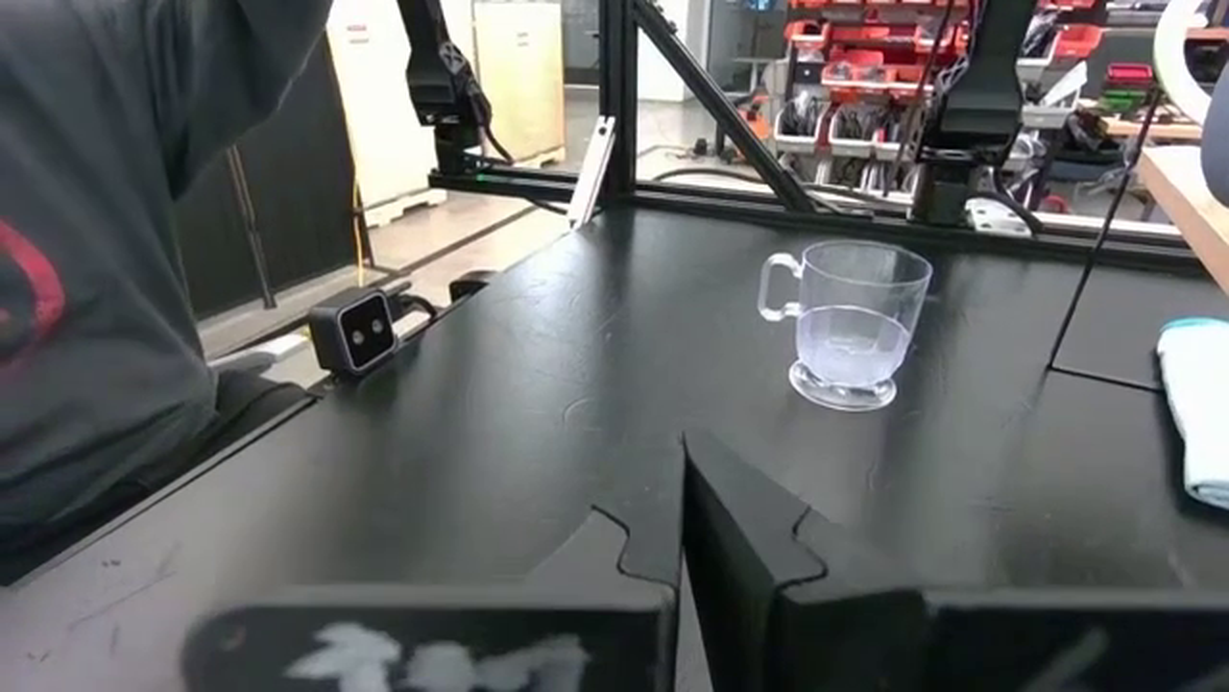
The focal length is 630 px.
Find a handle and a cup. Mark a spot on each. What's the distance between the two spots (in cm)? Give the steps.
Handle: at (782, 260), depth ~ 38.7 cm
Cup: at (868, 348), depth ~ 36.2 cm
Gap across the image ~ 7.0 cm
Depth gap = 38.7 - 36.2 = 2.5 cm
Total distance = sqrt(gap across the image**2 + depth gap**2) = sqrt(7.0**2 + 2.5**2) = 7.4 cm
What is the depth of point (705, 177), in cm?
79.0
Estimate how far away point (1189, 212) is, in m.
0.248
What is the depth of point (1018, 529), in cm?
29.2
